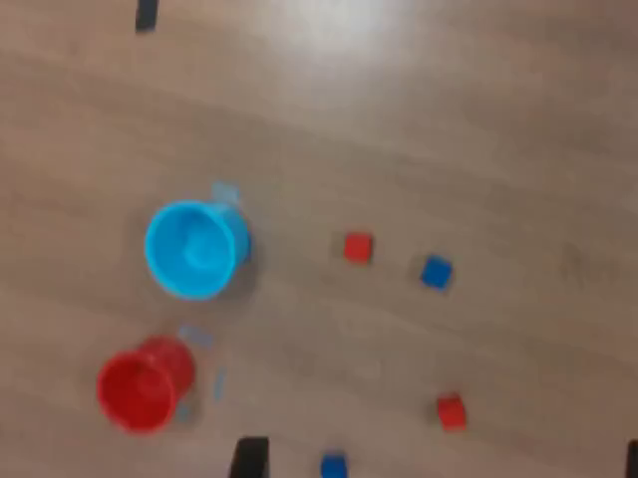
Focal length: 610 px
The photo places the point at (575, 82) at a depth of 23 inches.
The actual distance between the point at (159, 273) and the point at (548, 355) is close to 17 inches.
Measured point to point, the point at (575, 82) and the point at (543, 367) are 12 inches apart.
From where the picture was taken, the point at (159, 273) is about 25 inches away.
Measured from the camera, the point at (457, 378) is 27 inches away.
